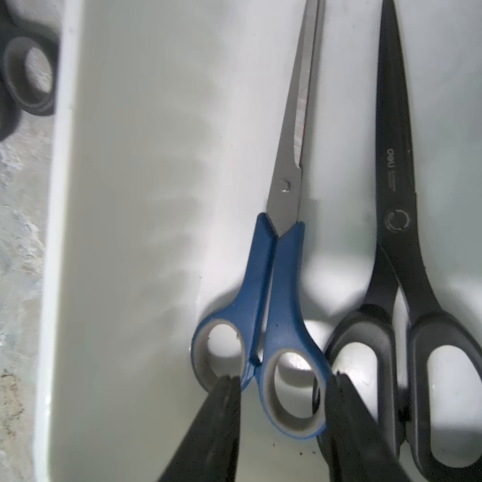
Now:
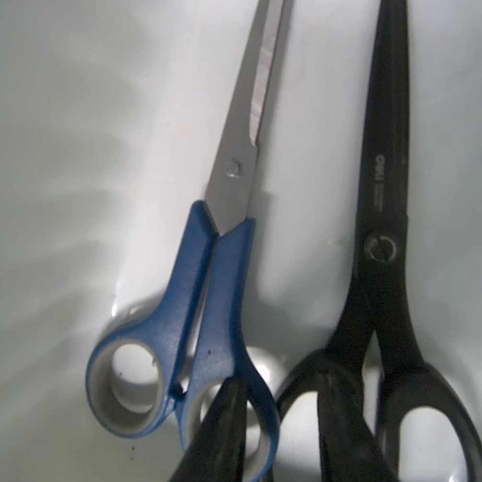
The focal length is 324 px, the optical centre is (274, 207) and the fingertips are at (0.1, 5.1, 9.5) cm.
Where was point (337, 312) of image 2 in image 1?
[368, 275]
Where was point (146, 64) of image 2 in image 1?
[215, 106]
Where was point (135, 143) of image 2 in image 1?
[209, 161]
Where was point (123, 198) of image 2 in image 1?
[204, 203]
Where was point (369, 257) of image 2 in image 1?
[389, 227]
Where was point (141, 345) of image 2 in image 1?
[228, 323]
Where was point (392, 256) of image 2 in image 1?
[406, 224]
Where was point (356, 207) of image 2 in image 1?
[375, 192]
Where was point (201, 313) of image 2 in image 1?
[269, 296]
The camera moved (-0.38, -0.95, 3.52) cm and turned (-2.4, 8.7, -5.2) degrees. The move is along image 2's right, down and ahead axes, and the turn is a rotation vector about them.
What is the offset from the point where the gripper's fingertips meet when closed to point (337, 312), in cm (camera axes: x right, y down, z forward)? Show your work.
In image 1: (368, 275)
Lens distortion: small
Without the rotation = (368, 275) rotated by (2.4, -8.7, 5.2) degrees = (310, 265)
Parallax in y = 265 - 312 = -47 px
Pixels from centre = 265 - 207 = 58 px
Depth = (focal length × move down - pixels from centre × move ahead) / parallax = (324 × (-0.95) - 58 × 3.52) / (-47) = (-307.8 - 204.16) / (-47) = -511.96 / (-47) = 10.9 cm
Right of the camera ≈ 2.1 cm
Down from the camera ≈ 3.3 cm
Offset = (right, down, depth) - fingertips = (2.1, 3.3, 10.9) - (0.1, 5.1, 9.5) = (2.0, -1.8, 1.4) cm
Between the fingers? no
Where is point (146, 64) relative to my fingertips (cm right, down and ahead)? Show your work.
In image 1: (215, 106)
Lens distortion: small
Without the rotation = (215, 106) rotated by (2.4, -8.7, 5.2) degrees = (172, 79)
Parallax in x = 172 - 146 = 26 px
Pixels from centre = 172 - 274 = -102 px
Depth = (focal length × move right - pixels from centre × move ahead) / parallax = (324 × (-0.38) - (-102) × 3.52) / 26 = (-123.12 - (-359.04)) / 26 = 235.92 / 26 = 9.1 cm
Right of the camera ≈ -3.6 cm
Down from the camera ≈ -3.8 cm
Offset = (right, down, depth) - fingertips = (-3.6, -3.8, 9.1) - (0.1, 5.1, 9.5) = (-3.7, -8.9, -0.4) cm
Between the fingers? no
